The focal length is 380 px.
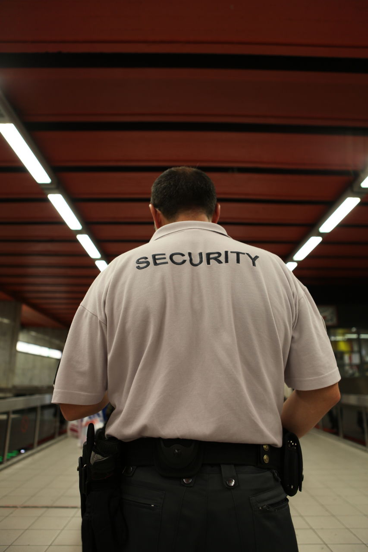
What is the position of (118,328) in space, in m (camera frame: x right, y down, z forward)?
(-0.17, 0.14, 1.01)

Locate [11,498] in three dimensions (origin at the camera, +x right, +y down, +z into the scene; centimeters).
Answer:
(-210, 272, 463)

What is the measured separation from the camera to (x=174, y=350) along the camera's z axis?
97 cm

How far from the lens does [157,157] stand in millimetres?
4668

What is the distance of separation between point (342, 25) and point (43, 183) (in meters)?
3.81

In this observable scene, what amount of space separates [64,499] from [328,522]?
3.04 meters

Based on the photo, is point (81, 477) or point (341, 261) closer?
point (81, 477)

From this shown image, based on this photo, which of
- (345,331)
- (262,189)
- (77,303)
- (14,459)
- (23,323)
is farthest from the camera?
(23,323)

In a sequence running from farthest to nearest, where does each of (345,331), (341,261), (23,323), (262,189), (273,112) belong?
(23,323) → (345,331) → (341,261) → (262,189) → (273,112)

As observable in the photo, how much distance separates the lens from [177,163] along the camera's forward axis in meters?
4.85

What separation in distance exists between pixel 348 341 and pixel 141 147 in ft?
28.7

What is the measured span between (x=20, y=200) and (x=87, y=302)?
533 centimetres

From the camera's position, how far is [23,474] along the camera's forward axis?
228 inches

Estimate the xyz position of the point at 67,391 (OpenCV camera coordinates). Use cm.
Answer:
(-31, 31, 101)

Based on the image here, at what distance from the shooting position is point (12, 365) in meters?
11.6

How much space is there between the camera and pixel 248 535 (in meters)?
0.84

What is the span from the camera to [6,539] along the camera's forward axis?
3.49m

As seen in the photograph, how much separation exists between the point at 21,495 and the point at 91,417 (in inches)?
49.6

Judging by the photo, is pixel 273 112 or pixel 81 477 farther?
pixel 273 112

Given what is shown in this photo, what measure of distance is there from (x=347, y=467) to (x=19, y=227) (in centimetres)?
689

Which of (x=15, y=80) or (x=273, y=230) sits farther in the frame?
(x=273, y=230)

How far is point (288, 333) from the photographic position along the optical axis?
106 cm

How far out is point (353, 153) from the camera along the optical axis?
452 cm
